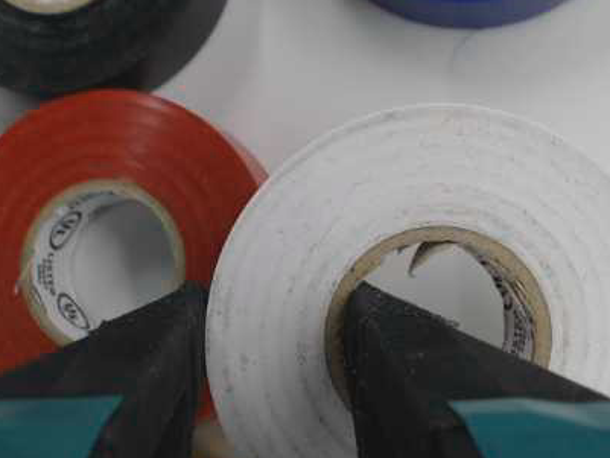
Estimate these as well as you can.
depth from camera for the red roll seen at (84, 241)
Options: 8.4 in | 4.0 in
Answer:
8.4 in
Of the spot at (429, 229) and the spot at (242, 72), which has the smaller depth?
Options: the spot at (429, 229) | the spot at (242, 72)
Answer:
the spot at (429, 229)
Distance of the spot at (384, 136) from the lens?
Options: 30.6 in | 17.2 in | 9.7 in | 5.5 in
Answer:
5.5 in
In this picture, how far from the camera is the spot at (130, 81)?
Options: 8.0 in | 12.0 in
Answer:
8.0 in
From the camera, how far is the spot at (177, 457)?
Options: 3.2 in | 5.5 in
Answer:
5.5 in
